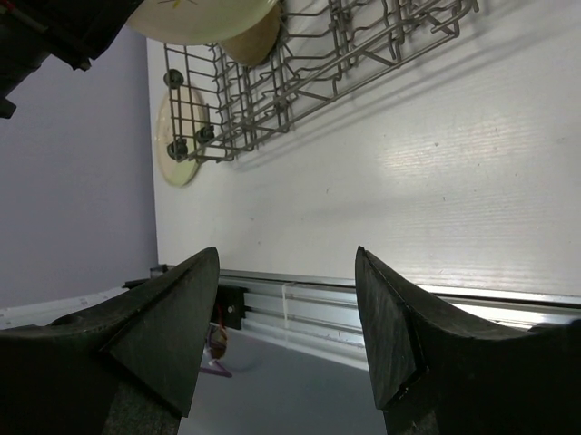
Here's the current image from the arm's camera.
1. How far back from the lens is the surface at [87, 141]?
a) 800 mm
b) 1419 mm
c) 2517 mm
a
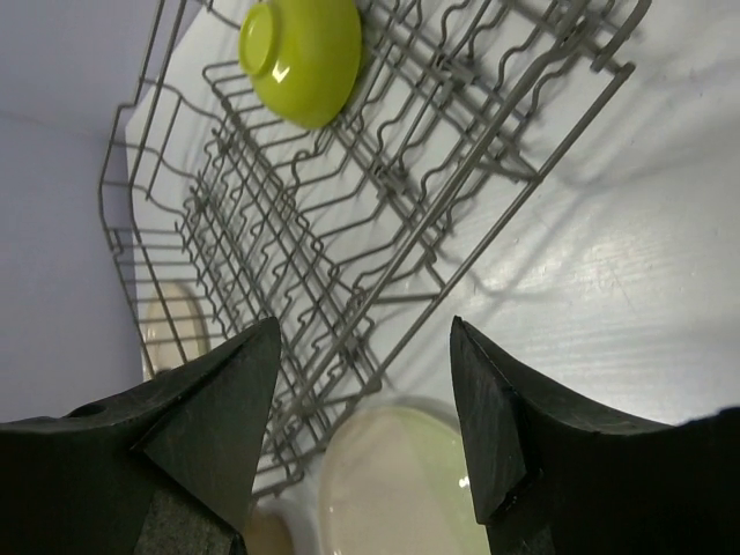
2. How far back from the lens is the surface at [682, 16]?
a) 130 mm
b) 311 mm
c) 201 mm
c
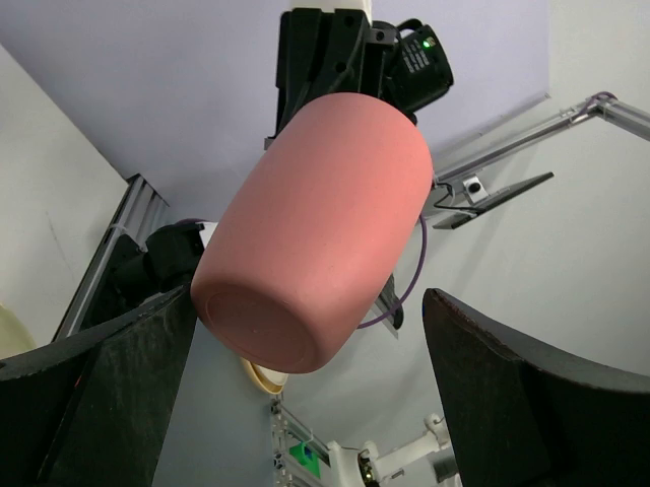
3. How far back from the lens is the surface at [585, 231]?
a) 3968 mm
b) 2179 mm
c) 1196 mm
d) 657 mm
c
